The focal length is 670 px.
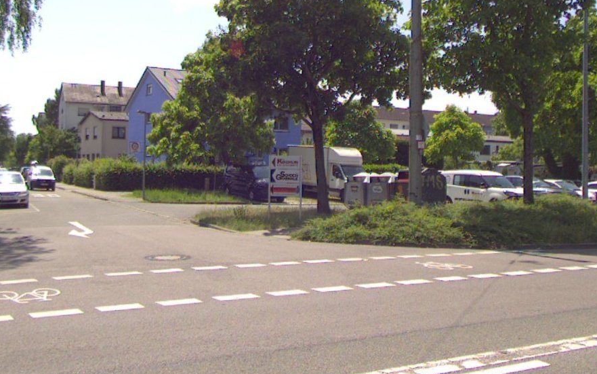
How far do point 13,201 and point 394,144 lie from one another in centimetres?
3679

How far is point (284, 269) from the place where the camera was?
32.1 feet

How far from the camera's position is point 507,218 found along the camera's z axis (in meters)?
16.0

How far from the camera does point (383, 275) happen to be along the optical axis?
9328 millimetres

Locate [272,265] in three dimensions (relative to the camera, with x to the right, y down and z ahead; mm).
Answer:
(-421, 1131, 10216)

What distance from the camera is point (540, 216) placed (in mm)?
17219

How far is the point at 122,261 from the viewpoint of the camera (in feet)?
33.6

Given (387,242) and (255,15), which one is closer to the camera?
(387,242)

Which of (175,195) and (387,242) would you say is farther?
(175,195)

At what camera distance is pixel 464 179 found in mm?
29905

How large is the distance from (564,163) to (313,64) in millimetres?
42308

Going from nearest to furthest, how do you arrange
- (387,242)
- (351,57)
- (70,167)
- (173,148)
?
(387,242)
(351,57)
(173,148)
(70,167)

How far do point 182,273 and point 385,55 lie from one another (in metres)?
16.4

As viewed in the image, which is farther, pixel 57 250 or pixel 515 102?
pixel 515 102

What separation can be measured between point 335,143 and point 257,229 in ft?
76.6

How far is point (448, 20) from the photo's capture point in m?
16.7

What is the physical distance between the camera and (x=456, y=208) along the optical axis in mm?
16082

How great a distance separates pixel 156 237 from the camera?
1387cm

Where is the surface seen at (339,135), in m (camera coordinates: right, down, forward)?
(2.80, -3.42, 46.38)

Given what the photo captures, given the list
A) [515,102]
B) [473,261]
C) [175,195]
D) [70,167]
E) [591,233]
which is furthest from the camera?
[70,167]

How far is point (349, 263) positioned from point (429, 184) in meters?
16.1

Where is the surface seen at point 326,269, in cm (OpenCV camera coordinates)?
(40, 115, 987)

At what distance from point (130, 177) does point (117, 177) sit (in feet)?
3.59
